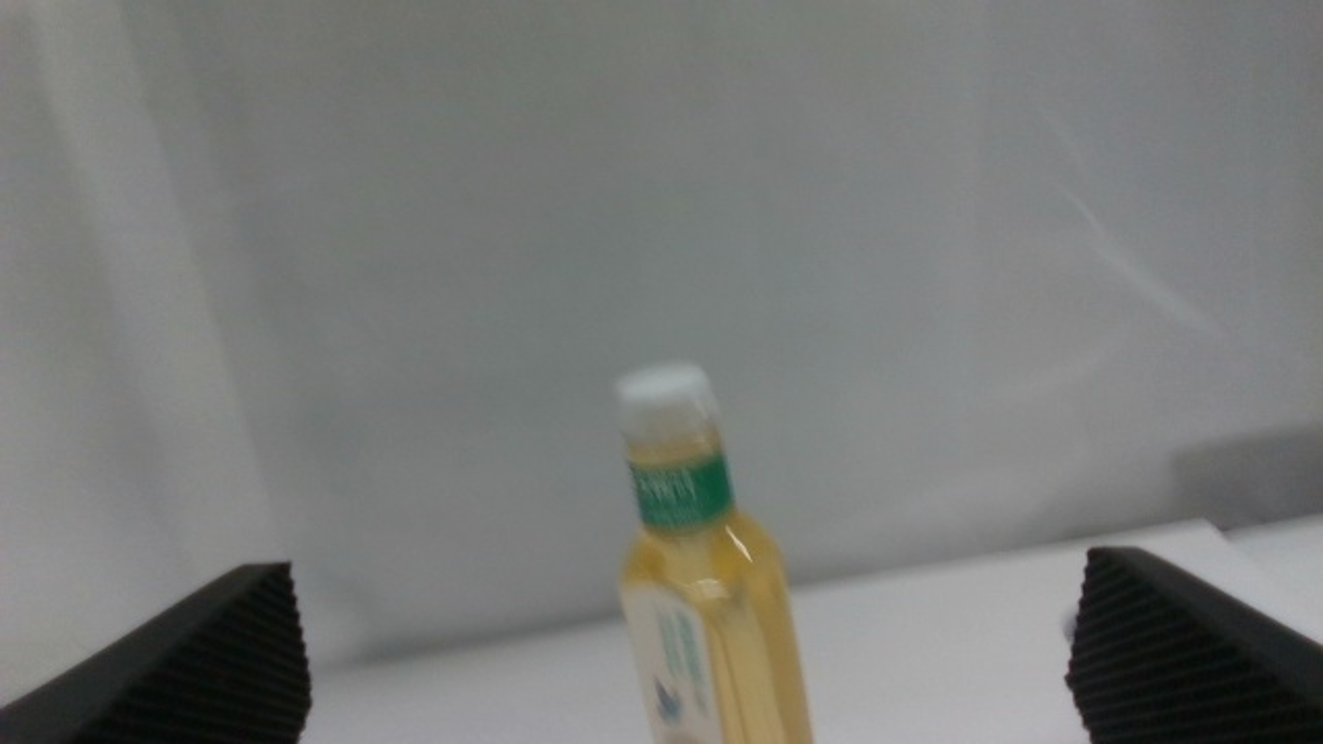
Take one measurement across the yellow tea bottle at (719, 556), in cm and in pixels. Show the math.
Real size ≈ 6.4 cm
Opposite edges: (622, 573), (775, 547)
Size in the image = √((775 - 622)² + (573 - 547)²) = 155 px
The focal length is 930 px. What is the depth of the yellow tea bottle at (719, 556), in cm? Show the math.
Depth = focal length × real size / size in the image = 930 × 6.4 / 155 = 38.4 cm
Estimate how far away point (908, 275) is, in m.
0.576
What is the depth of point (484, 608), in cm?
63.3
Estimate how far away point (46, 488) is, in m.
0.602
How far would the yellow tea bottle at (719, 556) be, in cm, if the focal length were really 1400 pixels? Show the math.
Depth = focal length × real size / size in the image = 1400 × 6.4 / 155 = 57.8 cm
